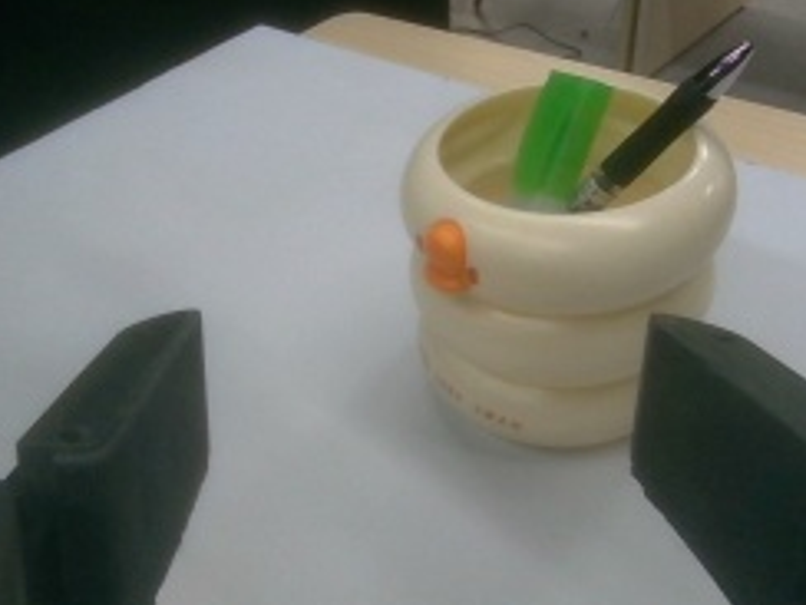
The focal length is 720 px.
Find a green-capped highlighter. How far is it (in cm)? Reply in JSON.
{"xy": [573, 100], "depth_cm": 23.4}
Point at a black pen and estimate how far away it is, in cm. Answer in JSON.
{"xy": [705, 87], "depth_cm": 20.7}
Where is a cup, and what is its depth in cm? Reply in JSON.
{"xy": [540, 285], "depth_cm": 20.0}
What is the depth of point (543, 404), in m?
0.236
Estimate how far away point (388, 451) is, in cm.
26.9
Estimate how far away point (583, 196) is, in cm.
24.2
